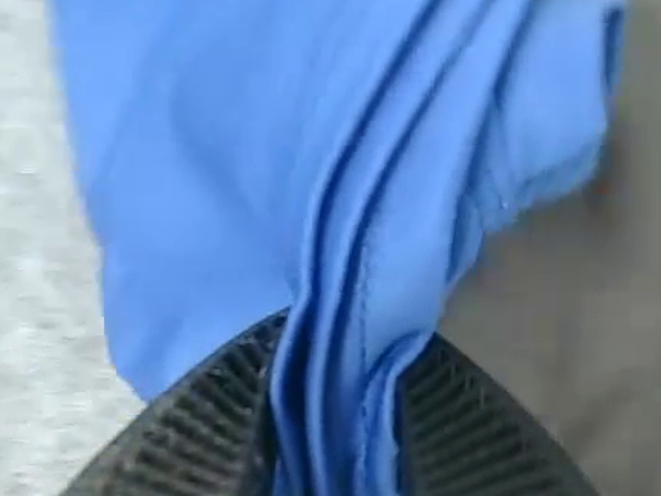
the depth at pixel 253,357? Answer in cm.

11.8 centimetres

the depth at pixel 410,435? Answer in cm.

10.1 centimetres

the depth at pixel 352,308? Answer in cm.

12.0 centimetres

the depth at pixel 389,319? Answer in cm.

12.0 centimetres

the depth at pixel 16,114? Answer in cm.

23.1 centimetres

the depth at pixel 51,77? Answer in cm.

22.9 centimetres

What distance separates pixel 358,265 from the camera? Answer in cm.

12.0 centimetres

